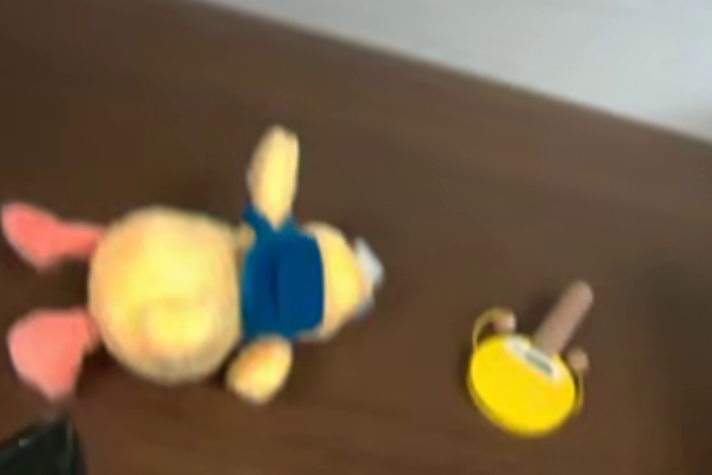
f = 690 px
> Taking horizontal pixel position as a number rising toward the right, does the yellow plush toy seen at [208, 285] score lower than the yellow disc toy seen at [524, 380]?
yes
> In the image, which direction should the yellow disc toy seen at [524, 380] be nudged to increase its distance from the yellow plush toy seen at [208, 285], left or right?
right
> Viewing this photo on a small screen that starts at the top and scrolls down, which of the yellow disc toy seen at [524, 380] or the yellow plush toy seen at [208, 285] comes into view last?
the yellow disc toy
> Would the yellow disc toy seen at [524, 380] have a smaller row number than the yellow plush toy seen at [208, 285] in an image array where row 0 is the top?
no
